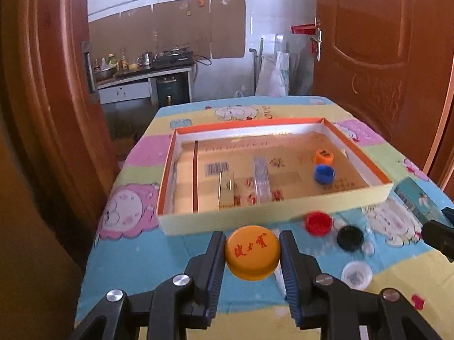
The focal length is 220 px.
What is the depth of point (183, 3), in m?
1.56
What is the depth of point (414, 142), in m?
0.59
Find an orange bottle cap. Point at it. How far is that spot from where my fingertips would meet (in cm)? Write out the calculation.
Where the fingertips would meet: pixel (253, 237), depth ≈ 13.1 cm
Orange bottle cap: pixel (252, 252), depth ≈ 11.0 cm
Ahead = object depth - fingertip depth = 11.0 - 13.1 = -2.1 cm
Right of the fingertips ≈ 0.0 cm
Down from the fingertips ≈ 0.2 cm
Total distance = √(ahead² + right² + down²) = √((-2.1)² + 0.0² + 0.2²) = 2.1 cm
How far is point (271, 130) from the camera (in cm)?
43.0
